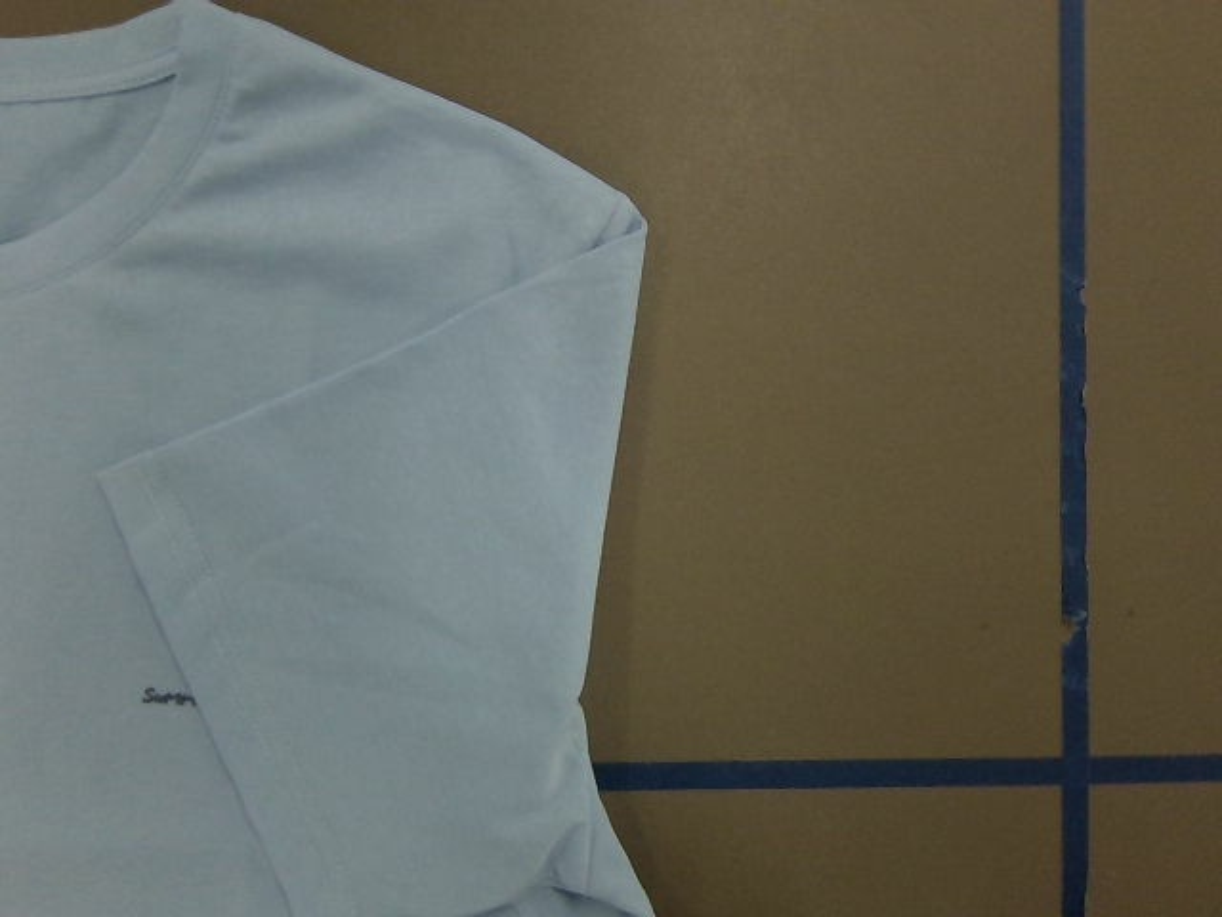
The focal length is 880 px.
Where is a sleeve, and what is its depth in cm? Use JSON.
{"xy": [363, 553], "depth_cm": 29.8}
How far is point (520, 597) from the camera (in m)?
0.302
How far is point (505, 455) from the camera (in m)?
0.306
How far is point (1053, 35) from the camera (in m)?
0.329
